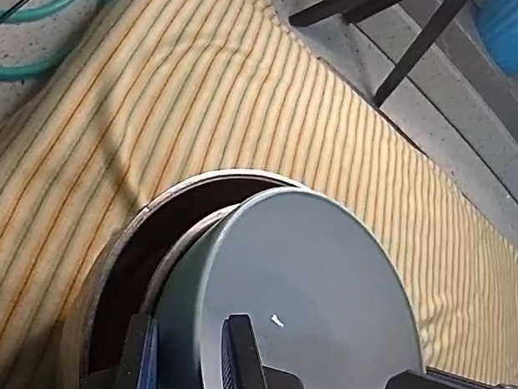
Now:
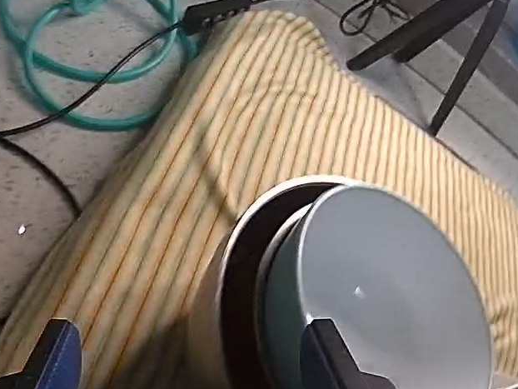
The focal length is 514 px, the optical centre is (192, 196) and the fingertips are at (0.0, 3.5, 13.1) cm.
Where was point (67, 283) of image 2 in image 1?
out of view
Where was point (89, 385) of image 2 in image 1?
out of view
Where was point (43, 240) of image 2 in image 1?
out of view
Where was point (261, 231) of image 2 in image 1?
[170, 222]
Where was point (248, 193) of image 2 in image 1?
[155, 168]
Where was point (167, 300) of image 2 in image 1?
[46, 297]
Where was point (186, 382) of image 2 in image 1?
out of view
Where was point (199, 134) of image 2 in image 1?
[102, 92]
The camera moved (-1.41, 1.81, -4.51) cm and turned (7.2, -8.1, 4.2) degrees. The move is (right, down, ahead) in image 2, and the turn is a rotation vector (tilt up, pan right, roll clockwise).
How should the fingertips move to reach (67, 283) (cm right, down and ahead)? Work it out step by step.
In image 1: out of view, so can't triangulate
Estimated depth ≈ 21.4 cm
Right of the camera ≈ -5.4 cm
Down from the camera ≈ 3.8 cm
From the fingertips = (right, down, depth) - fingertips = (-5.4, 3.8, 21.4) - (0.0, 3.5, 13.1) = (-5.4, 0.3, 8.3) cm
Would the fingertips close on that exact spot? no
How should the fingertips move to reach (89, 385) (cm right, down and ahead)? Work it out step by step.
In image 1: out of view, so can't triangulate
Estimated depth ≈ 19.6 cm
Right of the camera ≈ -4.2 cm
Down from the camera ≈ 7.7 cm
From the fingertips = (right, down, depth) - fingertips = (-4.2, 7.7, 19.6) - (0.0, 3.5, 13.1) = (-4.2, 4.2, 6.5) cm
Would the fingertips close on that exact spot? no
